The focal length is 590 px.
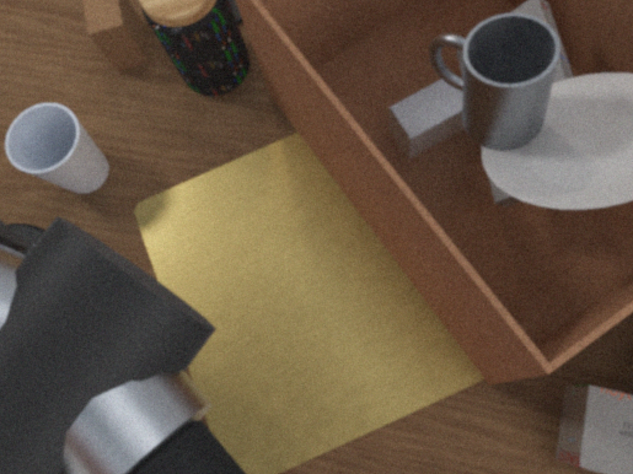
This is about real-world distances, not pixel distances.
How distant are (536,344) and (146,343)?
41.6 centimetres

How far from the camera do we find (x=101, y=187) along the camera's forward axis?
688mm

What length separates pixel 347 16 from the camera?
64.2 cm

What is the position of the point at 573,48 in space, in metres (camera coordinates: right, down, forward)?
(0.282, -0.207, 0.640)

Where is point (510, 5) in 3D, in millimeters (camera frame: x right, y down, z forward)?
(230, -274, 689)

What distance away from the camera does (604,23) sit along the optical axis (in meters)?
0.575

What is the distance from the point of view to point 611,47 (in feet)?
1.924

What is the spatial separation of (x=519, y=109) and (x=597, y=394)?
255mm

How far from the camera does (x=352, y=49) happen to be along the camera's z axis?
27.42 inches

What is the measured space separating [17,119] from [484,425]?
22.21 inches

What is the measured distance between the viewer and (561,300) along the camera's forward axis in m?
0.593

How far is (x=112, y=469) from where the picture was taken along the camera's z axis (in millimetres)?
279

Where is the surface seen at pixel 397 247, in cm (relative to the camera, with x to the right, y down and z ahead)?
(7.8, 1.0, 56.5)

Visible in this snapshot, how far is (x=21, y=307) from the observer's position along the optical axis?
11.23 inches

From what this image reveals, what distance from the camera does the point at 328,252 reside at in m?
0.636
